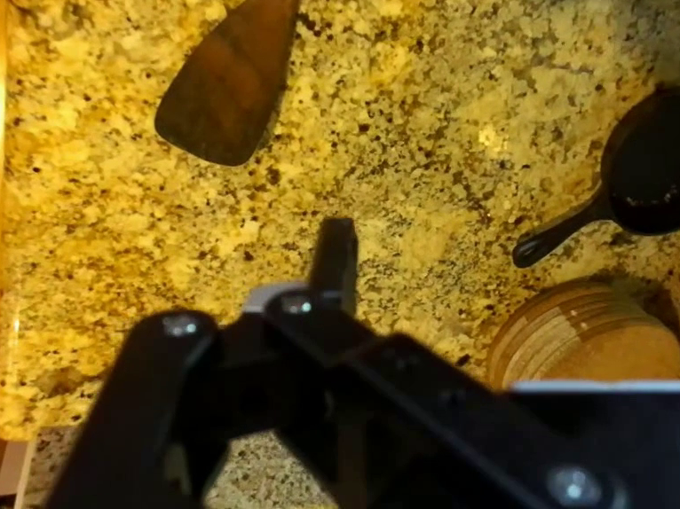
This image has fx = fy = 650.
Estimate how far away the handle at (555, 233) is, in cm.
60.9
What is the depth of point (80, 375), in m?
0.56
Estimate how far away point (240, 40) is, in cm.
44.6
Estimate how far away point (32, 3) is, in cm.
40.6
